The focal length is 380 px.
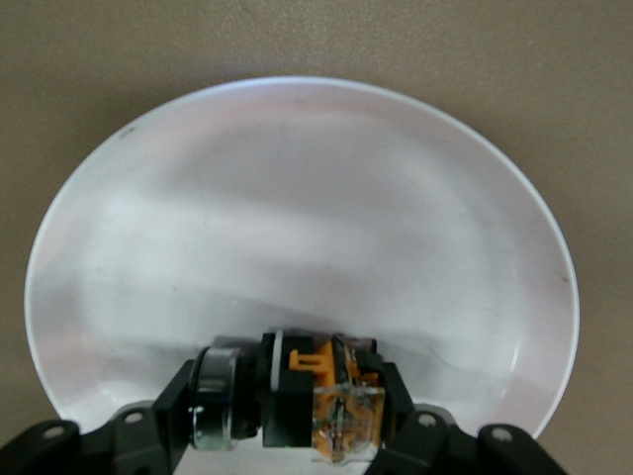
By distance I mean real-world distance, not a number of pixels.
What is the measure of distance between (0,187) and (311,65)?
0.115 meters

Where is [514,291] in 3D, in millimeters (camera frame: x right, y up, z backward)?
(68, -18, -132)

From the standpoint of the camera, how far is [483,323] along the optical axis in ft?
0.468

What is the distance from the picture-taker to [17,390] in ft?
0.538

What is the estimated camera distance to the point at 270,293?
143 millimetres

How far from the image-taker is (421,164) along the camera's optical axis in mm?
120

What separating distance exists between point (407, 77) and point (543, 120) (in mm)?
45

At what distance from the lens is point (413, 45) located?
0.372ft

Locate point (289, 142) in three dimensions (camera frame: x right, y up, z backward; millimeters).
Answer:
(-9, 31, -121)

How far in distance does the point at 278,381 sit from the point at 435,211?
76 mm

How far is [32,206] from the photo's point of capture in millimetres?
134

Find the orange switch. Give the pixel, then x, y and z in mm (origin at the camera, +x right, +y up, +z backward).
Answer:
(324, 364), at (2, -43, -131)

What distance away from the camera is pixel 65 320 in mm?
139

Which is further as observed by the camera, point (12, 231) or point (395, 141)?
point (12, 231)

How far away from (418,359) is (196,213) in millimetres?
101

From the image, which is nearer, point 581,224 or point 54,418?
point 581,224

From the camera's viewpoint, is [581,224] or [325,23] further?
[581,224]

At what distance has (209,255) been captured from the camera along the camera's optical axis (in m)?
0.138
